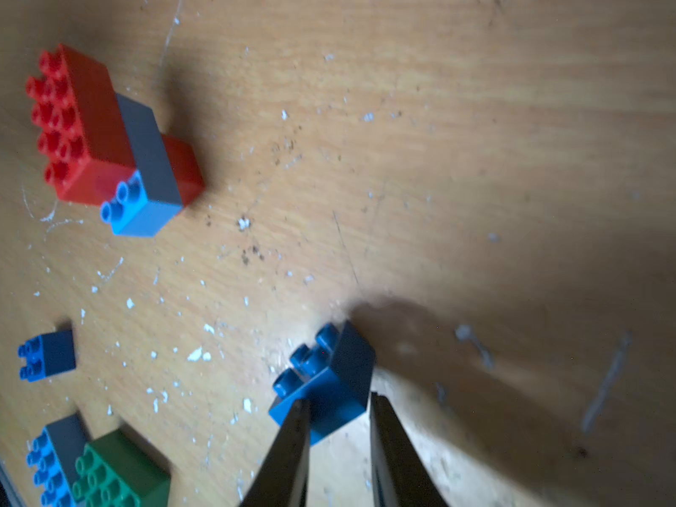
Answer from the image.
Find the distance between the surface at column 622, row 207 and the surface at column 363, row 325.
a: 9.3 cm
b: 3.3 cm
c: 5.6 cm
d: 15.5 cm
a: 9.3 cm
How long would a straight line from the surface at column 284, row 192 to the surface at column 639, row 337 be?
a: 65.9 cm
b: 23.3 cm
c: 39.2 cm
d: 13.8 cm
d: 13.8 cm
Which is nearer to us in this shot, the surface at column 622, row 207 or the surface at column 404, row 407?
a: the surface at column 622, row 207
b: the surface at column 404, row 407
a: the surface at column 622, row 207
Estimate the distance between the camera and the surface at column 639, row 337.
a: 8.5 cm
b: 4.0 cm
a: 8.5 cm
